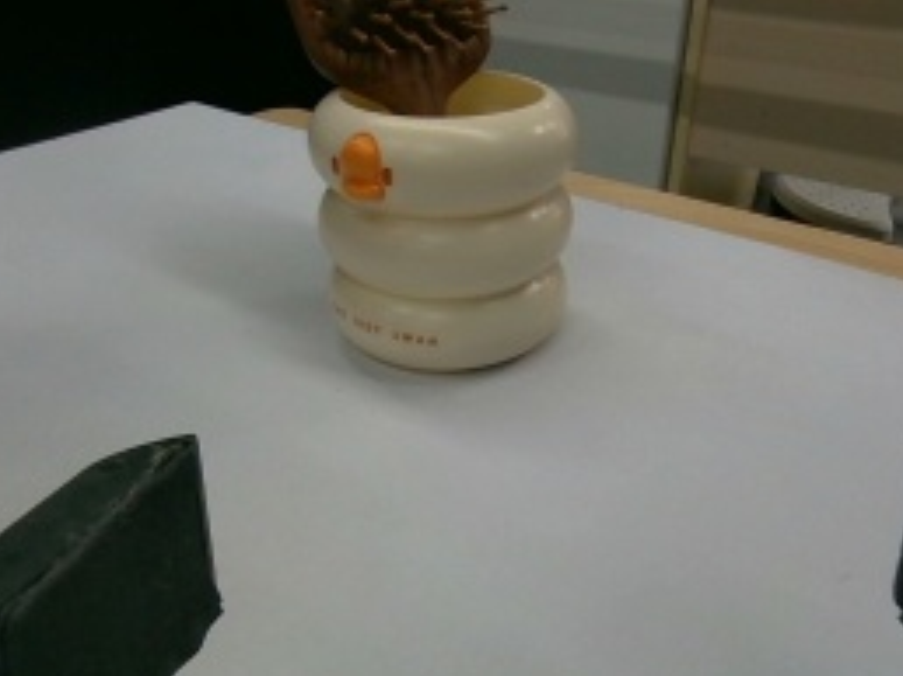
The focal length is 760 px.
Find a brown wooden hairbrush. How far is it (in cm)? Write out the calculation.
Position in the image: (400, 47)
Endpoints: (309, 56), (484, 56)
Size in the image = 484 − 309 = 175 px
True size ≈ 6.7 cm
Depth = focal length × true size / size in the image = 760 × 6.7 / 175 = 29.1 cm
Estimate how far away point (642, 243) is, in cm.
41.9
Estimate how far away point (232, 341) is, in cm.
33.1
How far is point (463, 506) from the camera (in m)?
0.248
